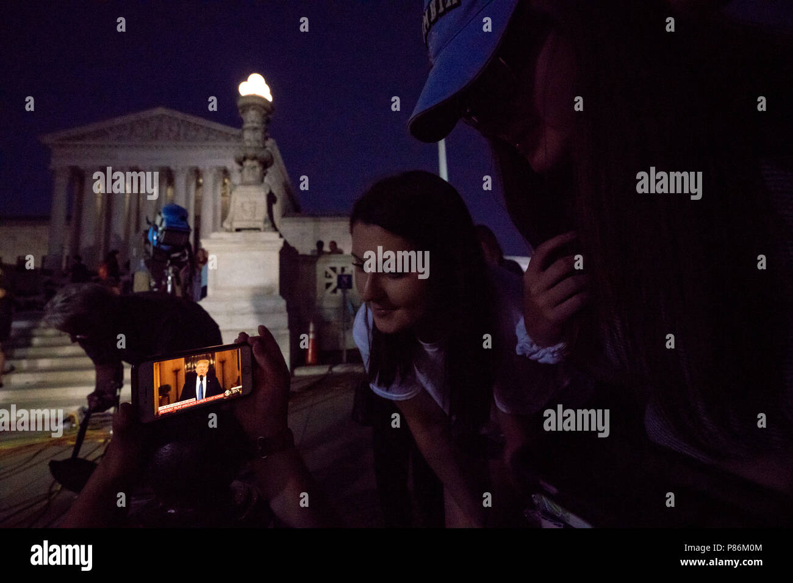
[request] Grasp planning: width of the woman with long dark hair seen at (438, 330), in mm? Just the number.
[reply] 388
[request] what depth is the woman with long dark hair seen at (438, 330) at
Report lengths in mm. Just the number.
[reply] 1052
